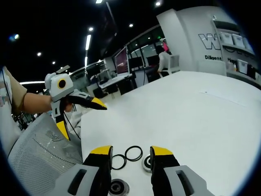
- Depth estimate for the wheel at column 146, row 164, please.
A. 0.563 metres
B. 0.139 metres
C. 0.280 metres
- B
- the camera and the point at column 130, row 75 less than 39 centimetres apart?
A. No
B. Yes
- A
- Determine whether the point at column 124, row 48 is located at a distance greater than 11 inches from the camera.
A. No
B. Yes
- B
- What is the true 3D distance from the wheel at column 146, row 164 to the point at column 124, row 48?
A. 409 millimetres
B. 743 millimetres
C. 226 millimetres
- B
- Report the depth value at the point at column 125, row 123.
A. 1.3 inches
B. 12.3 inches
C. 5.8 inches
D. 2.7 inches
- B
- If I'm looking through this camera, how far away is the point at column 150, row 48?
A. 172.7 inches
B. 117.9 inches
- B
